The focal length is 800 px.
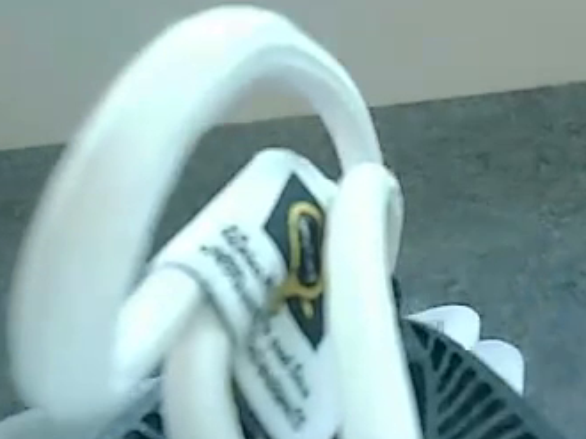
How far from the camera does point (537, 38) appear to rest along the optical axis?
0.45 m

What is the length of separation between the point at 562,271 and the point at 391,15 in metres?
0.18

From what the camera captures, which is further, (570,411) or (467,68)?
(467,68)

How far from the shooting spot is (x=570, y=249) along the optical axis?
368 mm

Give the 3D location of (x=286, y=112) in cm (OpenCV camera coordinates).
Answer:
(-0.4, -6.8, 51.1)

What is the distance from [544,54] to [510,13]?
0.04 meters

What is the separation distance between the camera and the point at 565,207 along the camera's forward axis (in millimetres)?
396

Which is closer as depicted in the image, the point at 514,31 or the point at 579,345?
the point at 579,345

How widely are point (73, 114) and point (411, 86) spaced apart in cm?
20.4

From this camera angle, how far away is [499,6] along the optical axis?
0.44 meters

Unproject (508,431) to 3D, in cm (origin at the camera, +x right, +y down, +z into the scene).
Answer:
(2.6, 2.6, 9.7)

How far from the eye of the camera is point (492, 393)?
0.339 ft

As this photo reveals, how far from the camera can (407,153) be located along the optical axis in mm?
460

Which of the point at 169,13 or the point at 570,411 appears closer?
the point at 570,411

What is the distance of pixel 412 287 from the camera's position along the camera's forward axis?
1.208 feet

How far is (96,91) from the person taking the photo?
48.9 cm

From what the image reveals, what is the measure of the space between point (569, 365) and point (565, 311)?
0.03m
